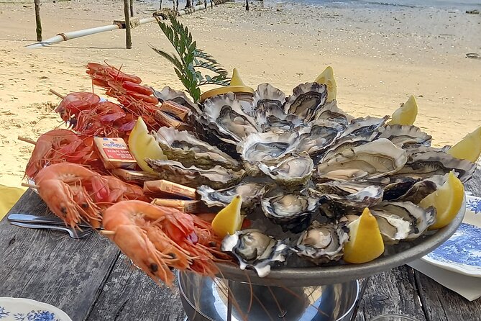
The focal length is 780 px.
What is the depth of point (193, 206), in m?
0.692
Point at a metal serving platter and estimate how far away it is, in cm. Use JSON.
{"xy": [349, 269], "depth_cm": 63.6}
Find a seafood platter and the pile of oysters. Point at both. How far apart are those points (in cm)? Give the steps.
Seafood platter: pixel (249, 181), depth ≈ 73.9 cm
Pile of oysters: pixel (304, 172), depth ≈ 72.3 cm
Gap in the image plane ≈ 5.2 cm
Depth gap = 73.9 − 72.3 = 1.6 cm
Straight-line distance = √(gap in the image plane² + depth gap²) = √(5.2² + 1.6²) = 5.4 cm
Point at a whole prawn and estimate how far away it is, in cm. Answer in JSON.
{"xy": [157, 240], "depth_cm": 65.1}
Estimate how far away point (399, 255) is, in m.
0.653
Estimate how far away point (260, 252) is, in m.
0.645
